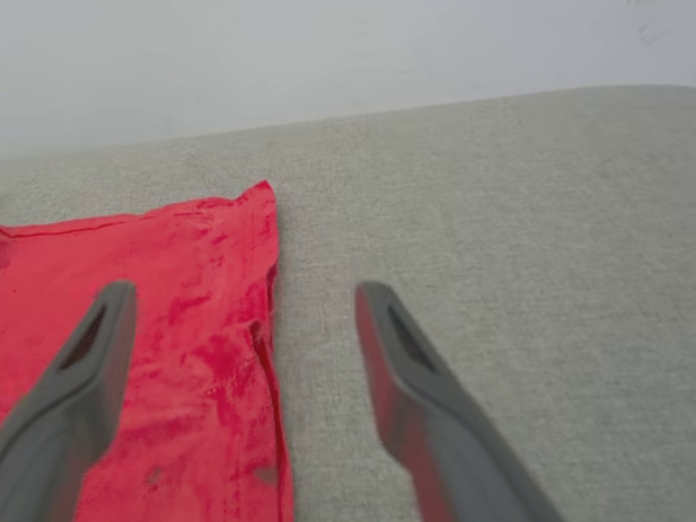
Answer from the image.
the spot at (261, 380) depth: 199 millimetres
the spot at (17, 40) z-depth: 499 millimetres
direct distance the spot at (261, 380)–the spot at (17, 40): 499 millimetres
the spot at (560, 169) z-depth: 335 millimetres
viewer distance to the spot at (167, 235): 283 millimetres
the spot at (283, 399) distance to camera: 208 millimetres
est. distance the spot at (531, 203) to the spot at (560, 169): 43 millimetres
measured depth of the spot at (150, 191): 334 millimetres
